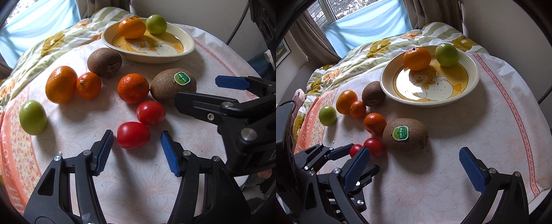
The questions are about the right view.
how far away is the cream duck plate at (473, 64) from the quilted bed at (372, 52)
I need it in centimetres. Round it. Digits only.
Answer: 89
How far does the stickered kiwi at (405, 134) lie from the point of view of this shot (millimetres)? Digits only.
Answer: 124
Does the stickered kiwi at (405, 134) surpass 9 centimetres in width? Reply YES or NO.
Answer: NO
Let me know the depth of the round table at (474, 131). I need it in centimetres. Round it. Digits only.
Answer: 14
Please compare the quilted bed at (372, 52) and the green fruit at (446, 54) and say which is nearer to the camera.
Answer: green fruit
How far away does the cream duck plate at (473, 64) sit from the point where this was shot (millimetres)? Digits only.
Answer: 168
